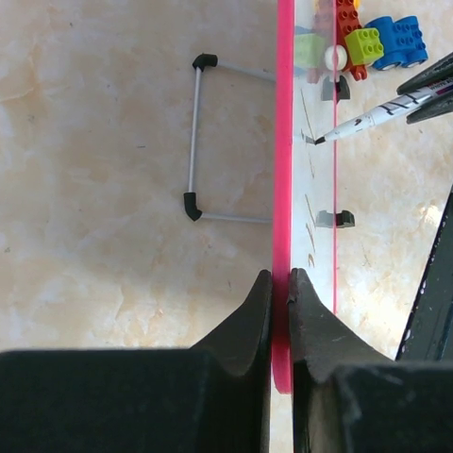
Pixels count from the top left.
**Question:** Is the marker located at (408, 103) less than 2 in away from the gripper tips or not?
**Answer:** Nope.

